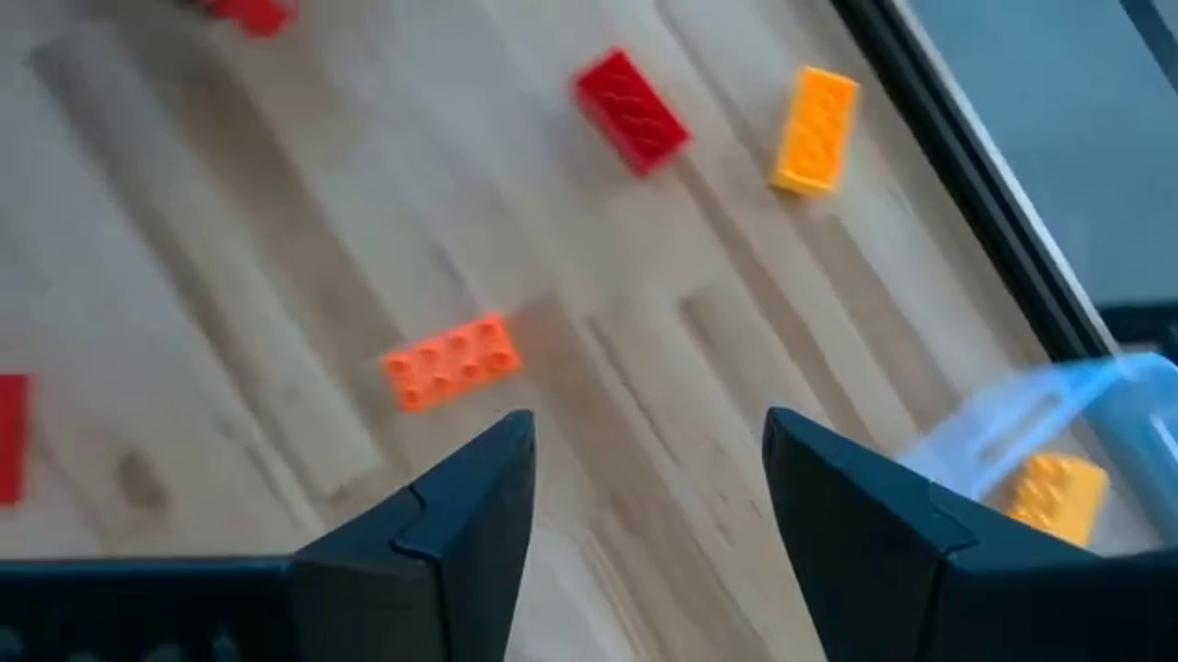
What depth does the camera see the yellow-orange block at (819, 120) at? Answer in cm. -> 33.1
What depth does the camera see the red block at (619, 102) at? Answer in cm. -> 32.1
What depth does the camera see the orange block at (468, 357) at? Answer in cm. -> 30.5
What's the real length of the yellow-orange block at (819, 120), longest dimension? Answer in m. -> 0.068
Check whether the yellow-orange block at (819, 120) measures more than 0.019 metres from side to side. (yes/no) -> Yes.
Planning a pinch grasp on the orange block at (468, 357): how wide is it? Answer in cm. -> 3.1
